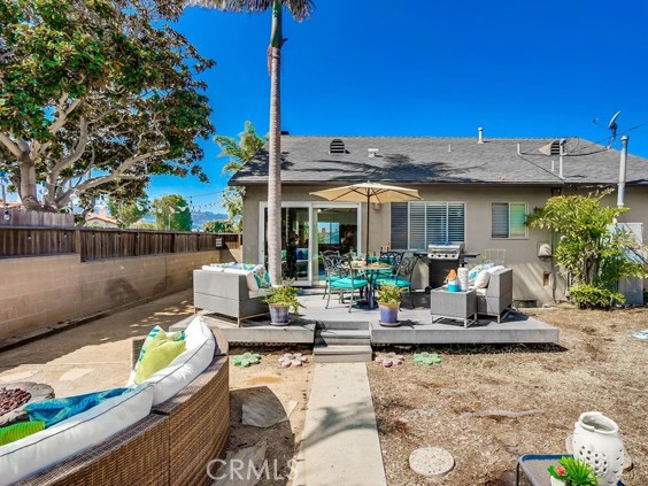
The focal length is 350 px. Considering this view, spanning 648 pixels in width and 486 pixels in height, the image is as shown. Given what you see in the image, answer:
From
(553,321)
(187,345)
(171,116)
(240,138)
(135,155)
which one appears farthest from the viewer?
(240,138)

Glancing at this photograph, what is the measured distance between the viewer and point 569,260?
831 centimetres

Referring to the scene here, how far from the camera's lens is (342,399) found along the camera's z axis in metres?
3.76

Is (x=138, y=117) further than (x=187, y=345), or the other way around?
(x=138, y=117)

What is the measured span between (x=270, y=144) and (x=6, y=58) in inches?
270

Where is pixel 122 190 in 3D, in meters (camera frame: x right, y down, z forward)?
(-8.28, -2.18, 14.67)

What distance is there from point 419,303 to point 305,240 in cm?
340

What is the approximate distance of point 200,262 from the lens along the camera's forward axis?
13.4 m

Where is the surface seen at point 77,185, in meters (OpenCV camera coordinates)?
(-8.63, -2.02, 12.58)

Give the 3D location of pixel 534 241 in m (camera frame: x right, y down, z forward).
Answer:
(5.57, -0.03, 8.90)

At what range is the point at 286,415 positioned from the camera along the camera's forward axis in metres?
3.52

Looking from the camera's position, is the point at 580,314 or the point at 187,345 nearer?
the point at 187,345

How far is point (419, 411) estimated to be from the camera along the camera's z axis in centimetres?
348

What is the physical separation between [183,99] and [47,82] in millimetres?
4176

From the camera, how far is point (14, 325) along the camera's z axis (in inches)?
243

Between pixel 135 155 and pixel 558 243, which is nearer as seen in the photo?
pixel 558 243

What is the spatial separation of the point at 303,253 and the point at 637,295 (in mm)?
8524

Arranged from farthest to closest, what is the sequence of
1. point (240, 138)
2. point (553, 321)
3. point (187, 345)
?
1. point (240, 138)
2. point (553, 321)
3. point (187, 345)

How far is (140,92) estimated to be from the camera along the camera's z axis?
9125mm

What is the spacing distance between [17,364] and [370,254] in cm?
677

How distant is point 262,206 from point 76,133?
8134 mm

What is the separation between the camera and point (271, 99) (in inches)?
296

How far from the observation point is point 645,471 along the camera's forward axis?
2.51 metres
